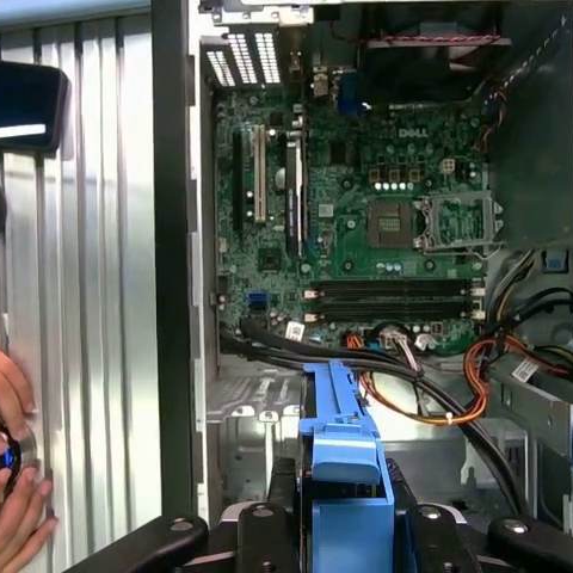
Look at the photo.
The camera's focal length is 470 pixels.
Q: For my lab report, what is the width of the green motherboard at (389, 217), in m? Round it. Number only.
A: 0.25
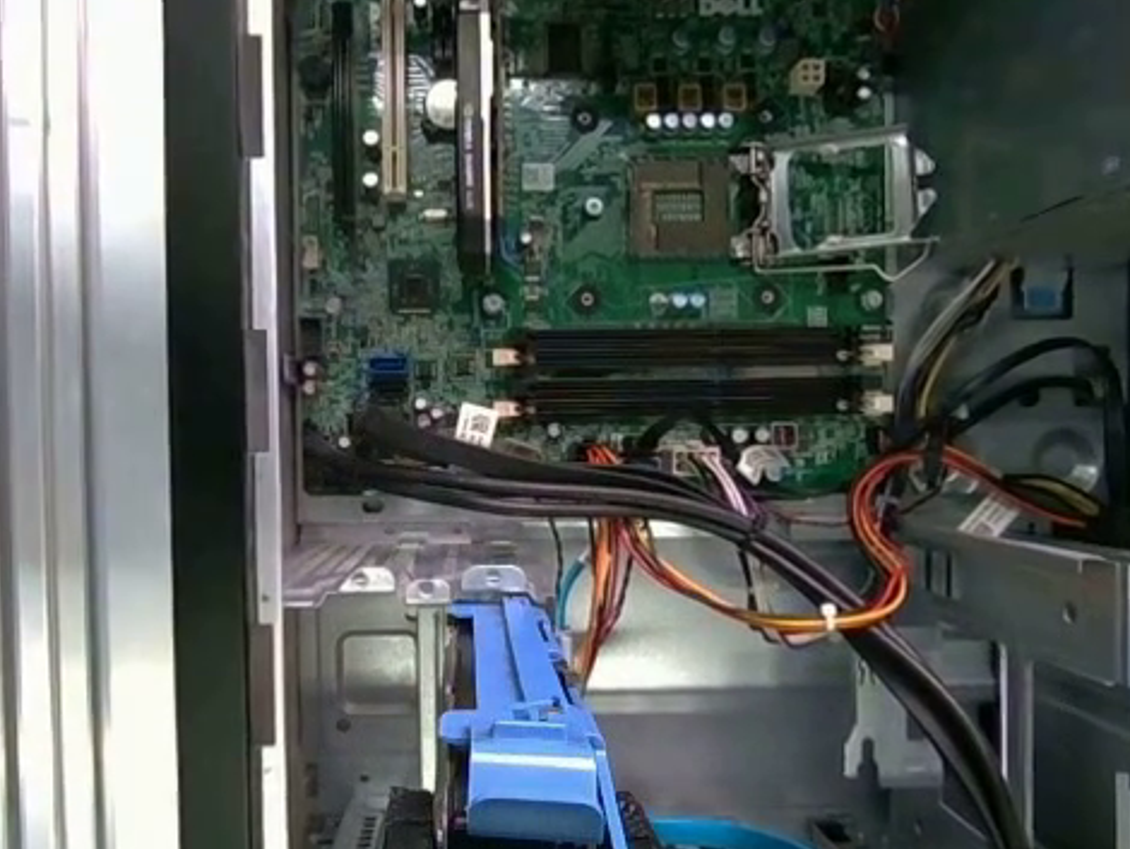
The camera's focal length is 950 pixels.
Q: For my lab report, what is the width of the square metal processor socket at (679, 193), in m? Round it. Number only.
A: 0.04
